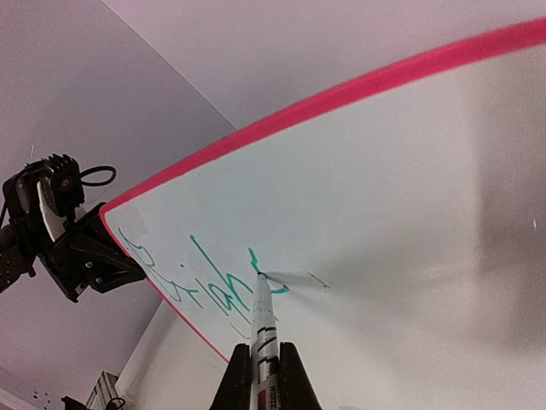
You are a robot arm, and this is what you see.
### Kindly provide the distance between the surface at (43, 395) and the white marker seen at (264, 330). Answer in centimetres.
Approx. 56.2 cm

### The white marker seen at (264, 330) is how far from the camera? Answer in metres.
Approx. 0.103 m

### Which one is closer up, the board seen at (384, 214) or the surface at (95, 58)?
The board seen at (384, 214)

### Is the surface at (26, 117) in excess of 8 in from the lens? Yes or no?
Yes

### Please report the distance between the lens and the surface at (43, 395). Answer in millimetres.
Approx. 350 mm

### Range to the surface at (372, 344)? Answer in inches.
Approx. 5.5 in

